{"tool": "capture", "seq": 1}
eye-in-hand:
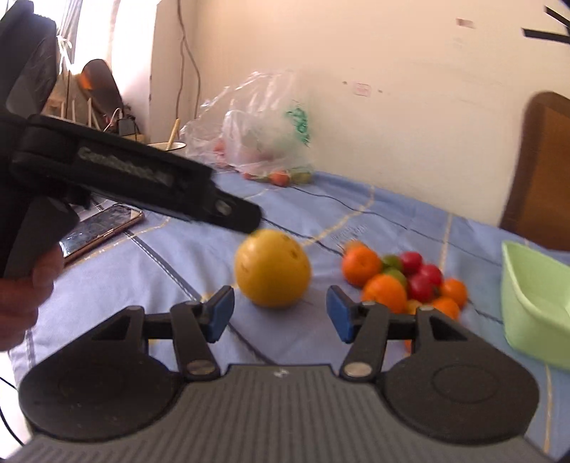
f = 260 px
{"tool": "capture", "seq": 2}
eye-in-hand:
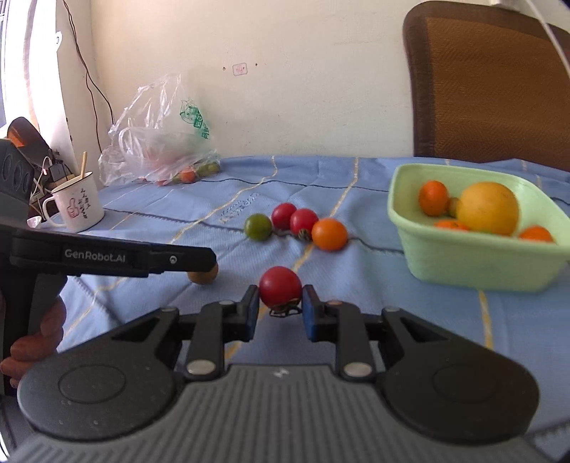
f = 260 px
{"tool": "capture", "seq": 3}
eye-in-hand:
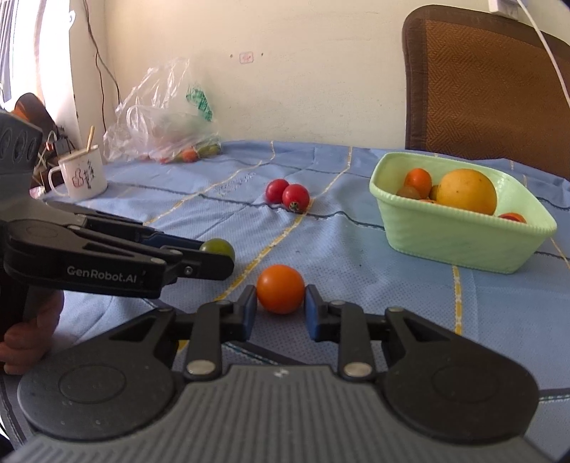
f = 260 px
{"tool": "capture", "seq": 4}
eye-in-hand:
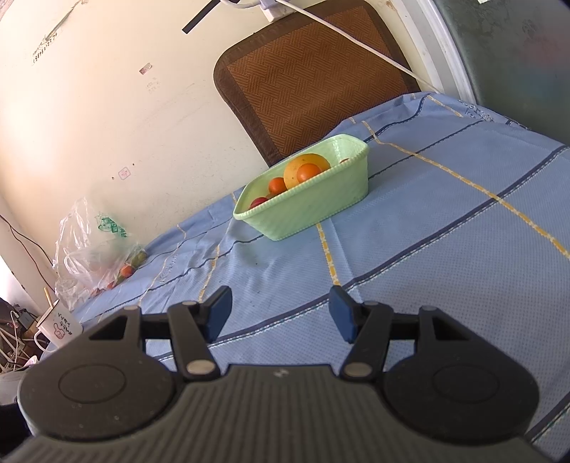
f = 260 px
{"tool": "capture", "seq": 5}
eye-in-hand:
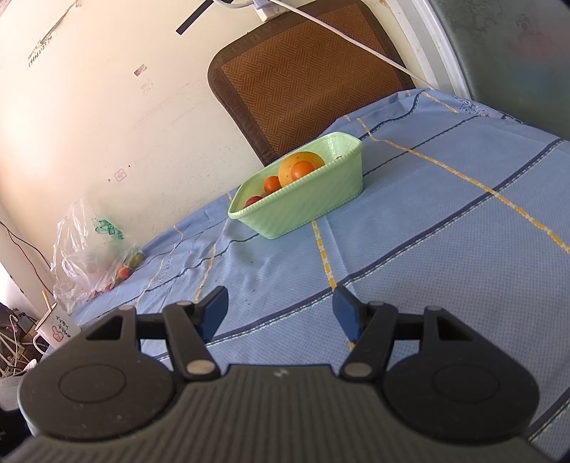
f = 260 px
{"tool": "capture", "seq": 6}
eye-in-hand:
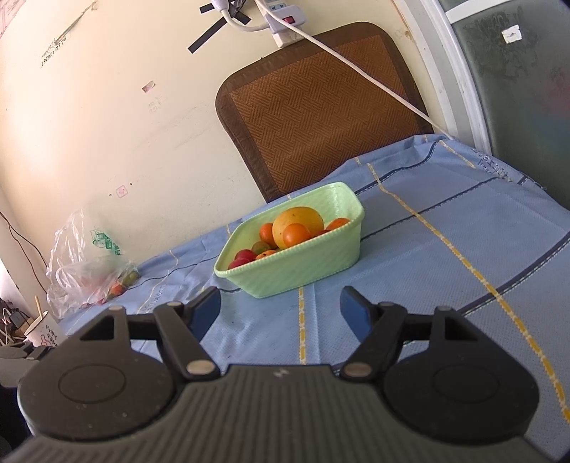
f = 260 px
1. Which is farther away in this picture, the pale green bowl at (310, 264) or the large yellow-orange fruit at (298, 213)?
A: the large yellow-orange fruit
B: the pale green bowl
A
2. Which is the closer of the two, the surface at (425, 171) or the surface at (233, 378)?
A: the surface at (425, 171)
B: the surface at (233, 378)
B
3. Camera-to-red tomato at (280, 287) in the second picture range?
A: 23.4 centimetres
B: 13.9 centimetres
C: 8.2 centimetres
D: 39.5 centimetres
B
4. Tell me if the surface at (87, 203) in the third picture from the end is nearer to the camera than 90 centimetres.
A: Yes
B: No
A
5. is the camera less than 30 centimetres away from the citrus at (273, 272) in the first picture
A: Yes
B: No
A
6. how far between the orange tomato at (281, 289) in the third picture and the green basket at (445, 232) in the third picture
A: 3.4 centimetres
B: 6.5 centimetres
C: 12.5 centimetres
C
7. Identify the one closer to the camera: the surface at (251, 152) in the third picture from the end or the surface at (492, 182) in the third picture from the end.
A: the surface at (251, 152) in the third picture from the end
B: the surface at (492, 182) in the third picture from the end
B
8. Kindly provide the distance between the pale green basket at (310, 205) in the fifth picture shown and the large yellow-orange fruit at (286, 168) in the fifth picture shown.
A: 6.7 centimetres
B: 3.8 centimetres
A
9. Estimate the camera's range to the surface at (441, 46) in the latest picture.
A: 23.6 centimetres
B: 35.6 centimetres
B
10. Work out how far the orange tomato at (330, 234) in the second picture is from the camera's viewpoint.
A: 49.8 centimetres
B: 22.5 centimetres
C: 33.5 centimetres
B
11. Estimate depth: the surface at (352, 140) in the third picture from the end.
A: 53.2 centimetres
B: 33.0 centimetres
B
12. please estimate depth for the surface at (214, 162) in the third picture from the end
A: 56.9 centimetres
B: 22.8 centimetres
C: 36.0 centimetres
A
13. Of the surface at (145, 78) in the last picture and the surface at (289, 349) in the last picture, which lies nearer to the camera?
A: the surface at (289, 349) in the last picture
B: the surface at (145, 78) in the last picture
A
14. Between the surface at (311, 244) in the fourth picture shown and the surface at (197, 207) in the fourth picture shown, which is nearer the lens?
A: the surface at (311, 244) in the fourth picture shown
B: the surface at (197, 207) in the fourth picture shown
A
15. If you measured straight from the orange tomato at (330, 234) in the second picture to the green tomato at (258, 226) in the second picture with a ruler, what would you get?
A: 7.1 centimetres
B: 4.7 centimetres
A
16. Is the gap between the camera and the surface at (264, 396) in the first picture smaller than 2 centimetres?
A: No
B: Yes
A
